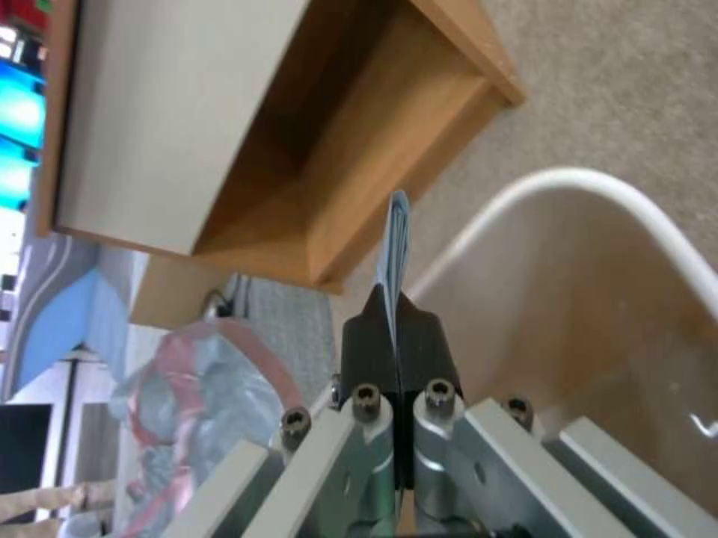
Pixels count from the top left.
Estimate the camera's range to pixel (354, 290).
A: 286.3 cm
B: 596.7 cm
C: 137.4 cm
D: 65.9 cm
D
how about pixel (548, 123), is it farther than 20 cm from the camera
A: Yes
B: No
A
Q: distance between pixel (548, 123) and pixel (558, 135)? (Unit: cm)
1.8 cm
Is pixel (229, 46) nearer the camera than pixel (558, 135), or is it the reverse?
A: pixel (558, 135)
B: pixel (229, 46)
B
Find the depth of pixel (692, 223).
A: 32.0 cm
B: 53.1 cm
A
